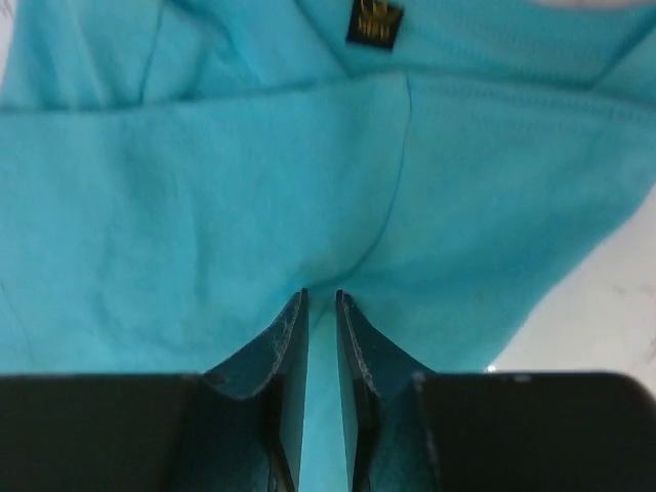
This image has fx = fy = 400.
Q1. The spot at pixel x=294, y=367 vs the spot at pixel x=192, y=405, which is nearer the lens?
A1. the spot at pixel x=192, y=405

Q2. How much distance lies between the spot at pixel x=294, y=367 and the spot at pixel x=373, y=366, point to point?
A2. 1.8 centimetres

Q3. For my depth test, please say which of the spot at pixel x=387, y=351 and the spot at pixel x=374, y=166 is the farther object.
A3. the spot at pixel x=374, y=166

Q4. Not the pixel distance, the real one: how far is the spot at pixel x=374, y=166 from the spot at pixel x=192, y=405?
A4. 11.6 centimetres

